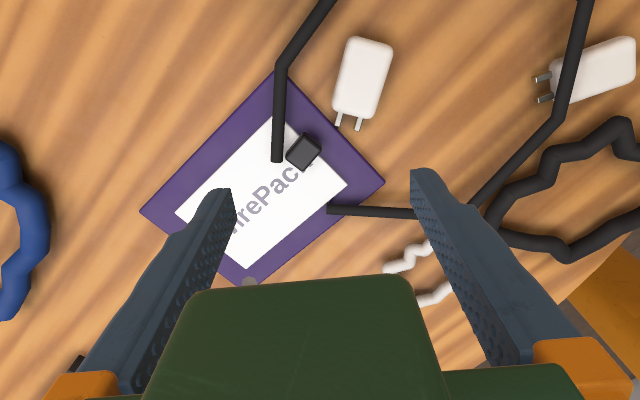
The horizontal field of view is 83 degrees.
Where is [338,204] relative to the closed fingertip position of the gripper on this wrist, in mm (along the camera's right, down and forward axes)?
(15, 6, 146)

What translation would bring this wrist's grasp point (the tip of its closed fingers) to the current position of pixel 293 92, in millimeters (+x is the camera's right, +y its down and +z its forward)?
(-21, -79, 110)

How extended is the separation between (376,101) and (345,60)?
37 mm

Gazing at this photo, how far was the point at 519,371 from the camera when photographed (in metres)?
0.058

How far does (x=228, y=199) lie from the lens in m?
0.161

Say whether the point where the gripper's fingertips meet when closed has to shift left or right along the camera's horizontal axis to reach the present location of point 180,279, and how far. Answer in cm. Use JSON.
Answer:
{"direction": "left", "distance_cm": 4.2}

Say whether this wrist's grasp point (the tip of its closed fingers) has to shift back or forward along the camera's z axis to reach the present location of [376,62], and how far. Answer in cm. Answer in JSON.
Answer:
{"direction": "forward", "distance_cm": 8.8}

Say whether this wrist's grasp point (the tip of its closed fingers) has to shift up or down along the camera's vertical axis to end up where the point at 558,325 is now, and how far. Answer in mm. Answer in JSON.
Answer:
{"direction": "down", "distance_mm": 29}

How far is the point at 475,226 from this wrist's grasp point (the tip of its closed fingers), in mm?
73

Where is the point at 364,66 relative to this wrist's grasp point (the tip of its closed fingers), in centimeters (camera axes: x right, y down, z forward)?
(3.1, -9.2, 8.9)

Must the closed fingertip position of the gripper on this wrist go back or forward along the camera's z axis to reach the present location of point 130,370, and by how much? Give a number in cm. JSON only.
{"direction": "back", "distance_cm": 8.9}

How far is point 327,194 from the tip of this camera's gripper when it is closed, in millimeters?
146

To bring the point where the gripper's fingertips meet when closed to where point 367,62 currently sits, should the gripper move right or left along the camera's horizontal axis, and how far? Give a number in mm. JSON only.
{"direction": "right", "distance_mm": 33}

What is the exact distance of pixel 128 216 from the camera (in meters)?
0.332

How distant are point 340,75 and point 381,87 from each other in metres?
0.031

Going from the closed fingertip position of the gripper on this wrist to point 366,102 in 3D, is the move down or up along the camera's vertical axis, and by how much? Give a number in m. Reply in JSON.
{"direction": "up", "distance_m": 0.069}

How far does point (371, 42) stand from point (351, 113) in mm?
50

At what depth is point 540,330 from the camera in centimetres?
7.7

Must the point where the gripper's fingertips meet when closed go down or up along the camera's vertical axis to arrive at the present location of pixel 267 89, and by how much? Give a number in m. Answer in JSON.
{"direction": "up", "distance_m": 0.081}

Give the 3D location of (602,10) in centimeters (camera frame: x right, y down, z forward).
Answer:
(20.0, -13.4, 25.9)
